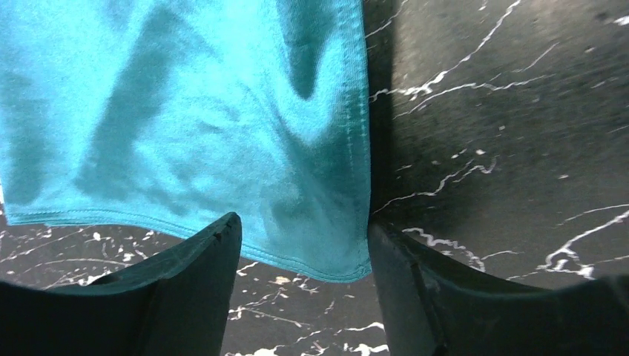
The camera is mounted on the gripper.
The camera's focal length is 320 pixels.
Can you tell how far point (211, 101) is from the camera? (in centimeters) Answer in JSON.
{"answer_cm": 15.8}

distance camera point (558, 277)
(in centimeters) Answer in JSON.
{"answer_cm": 13.0}

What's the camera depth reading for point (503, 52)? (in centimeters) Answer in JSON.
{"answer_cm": 11.0}

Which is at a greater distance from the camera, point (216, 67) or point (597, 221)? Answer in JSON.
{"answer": "point (216, 67)"}

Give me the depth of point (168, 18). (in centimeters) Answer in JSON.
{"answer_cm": 14.7}

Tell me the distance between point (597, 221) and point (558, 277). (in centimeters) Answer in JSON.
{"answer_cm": 2.8}

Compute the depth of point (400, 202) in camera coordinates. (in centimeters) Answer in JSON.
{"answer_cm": 14.3}

